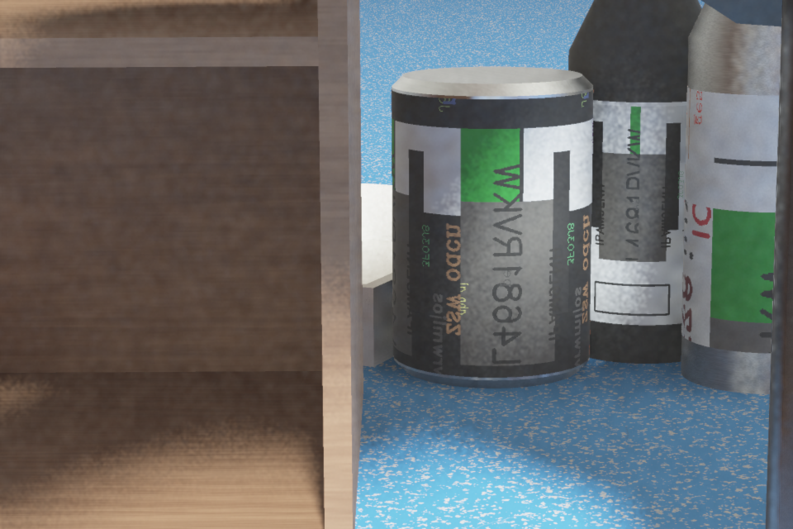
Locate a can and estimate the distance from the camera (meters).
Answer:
[491, 225], 0.683 meters

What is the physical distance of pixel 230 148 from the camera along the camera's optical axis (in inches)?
26.76

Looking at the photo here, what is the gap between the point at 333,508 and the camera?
0.518 m

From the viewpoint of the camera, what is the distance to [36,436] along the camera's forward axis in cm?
61.4

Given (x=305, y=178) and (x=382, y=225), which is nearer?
(x=305, y=178)

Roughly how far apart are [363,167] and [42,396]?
606mm

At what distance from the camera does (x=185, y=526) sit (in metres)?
0.526

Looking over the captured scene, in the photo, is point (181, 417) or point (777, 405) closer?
point (777, 405)

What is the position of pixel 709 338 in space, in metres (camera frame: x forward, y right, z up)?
(0.695, 0.112, -0.027)

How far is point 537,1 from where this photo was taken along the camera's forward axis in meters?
3.035

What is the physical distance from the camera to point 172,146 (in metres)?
0.679

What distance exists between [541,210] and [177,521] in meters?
0.211

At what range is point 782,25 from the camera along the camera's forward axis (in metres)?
0.364

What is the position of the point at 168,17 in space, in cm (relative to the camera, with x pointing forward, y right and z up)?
(56.9, -6.7, 7.3)

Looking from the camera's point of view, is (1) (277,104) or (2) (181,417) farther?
(1) (277,104)

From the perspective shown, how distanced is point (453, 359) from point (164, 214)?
115 mm

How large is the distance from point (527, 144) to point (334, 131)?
7.53 inches

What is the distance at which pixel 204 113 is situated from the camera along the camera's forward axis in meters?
0.677
